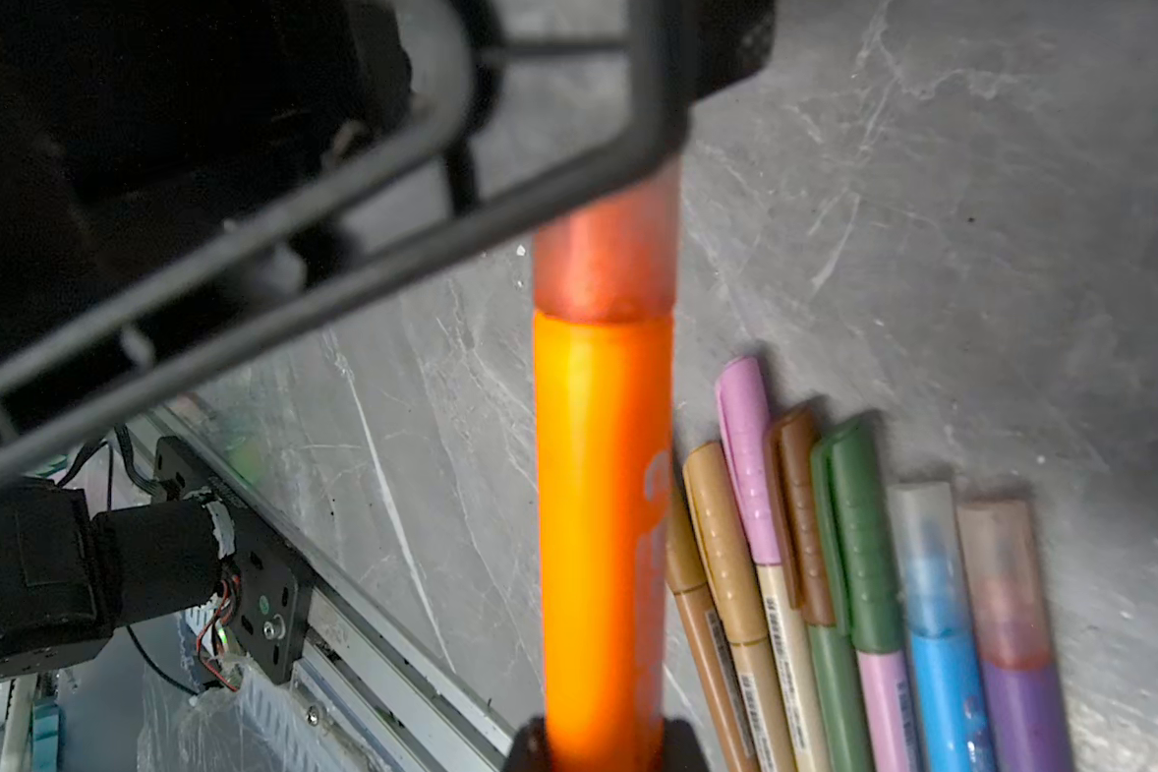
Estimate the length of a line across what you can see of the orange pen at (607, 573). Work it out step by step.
Actual span: about 1.4 cm
Opposite edges: (541, 572), (664, 575)
Span in the image = sqrt((664 - 541)^2 + (575 - 572)^2) = 123 px
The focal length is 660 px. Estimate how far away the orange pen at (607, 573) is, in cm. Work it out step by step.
Distance from the camera = focal length * actual span / span in the image = 660 * 1.4 / 123 = 7.5 cm
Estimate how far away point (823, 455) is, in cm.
18.4
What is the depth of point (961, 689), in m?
0.168
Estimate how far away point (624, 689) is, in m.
0.076
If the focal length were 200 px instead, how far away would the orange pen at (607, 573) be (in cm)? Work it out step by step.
Distance from the camera = focal length * actual span / span in the image = 200 * 1.4 / 123 = 2.3 cm
